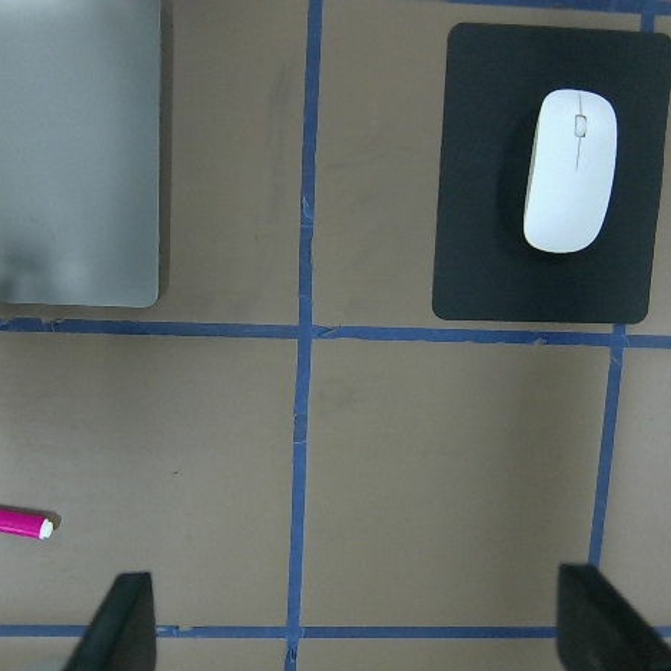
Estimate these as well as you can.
Input: Need to know: does aligning with the mouse require a leftward move of the jaws? (yes/no)
Output: No.
Input: Give the along-axis distance from the fingertip plane to the mouse.
Output: 309 millimeters.
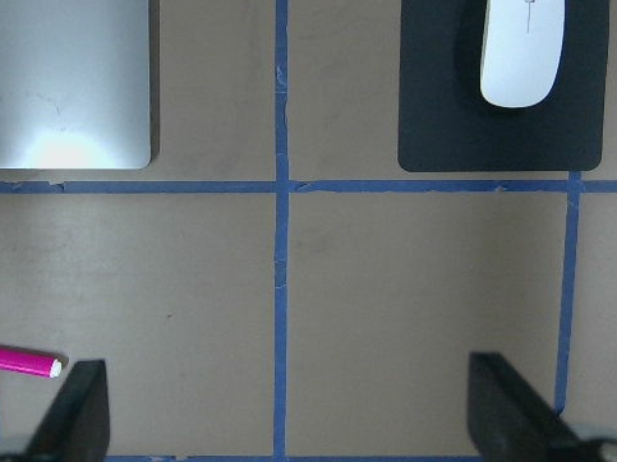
Input: Need to know: does aligning with the mouse require a leftward move of the jaws? (yes/no)
Output: No.
Input: Give the along-axis distance from the fingertip plane to the mouse.
Output: 294 millimeters.
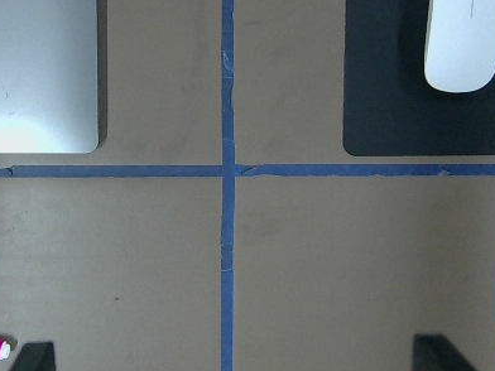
Input: Need to know: does aligning with the mouse require a leftward move of the jaws? (yes/no)
Output: No.
Input: Give the along-axis distance from the fingertip plane to the mouse.
Output: 294 millimeters.
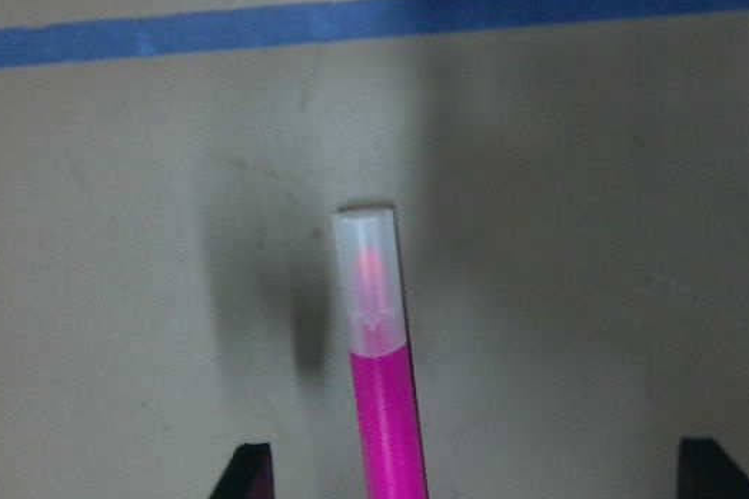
Input: Need to know: does aligning with the pen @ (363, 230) require a leftward move of the jaws? (yes/no)
Output: Yes.
Input: Give the along-axis distance from the fingertip plane to the pen.
Output: 5 millimeters.
